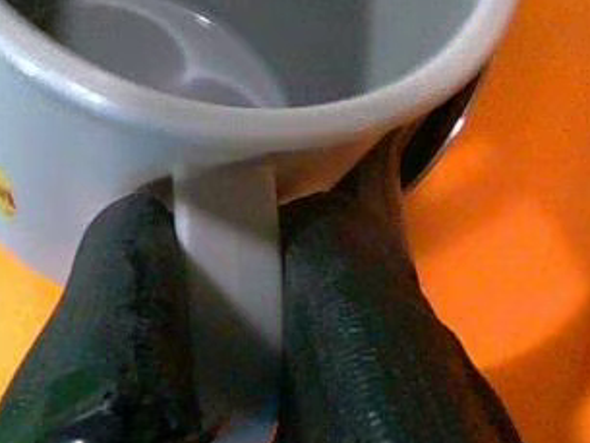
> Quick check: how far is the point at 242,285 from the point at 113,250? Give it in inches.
0.5 in
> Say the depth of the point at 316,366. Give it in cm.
7.0 cm
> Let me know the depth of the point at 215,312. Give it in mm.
80 mm
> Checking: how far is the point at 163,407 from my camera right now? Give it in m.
0.063 m
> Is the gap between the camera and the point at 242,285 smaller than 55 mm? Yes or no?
No
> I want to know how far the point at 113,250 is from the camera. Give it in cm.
7.7 cm
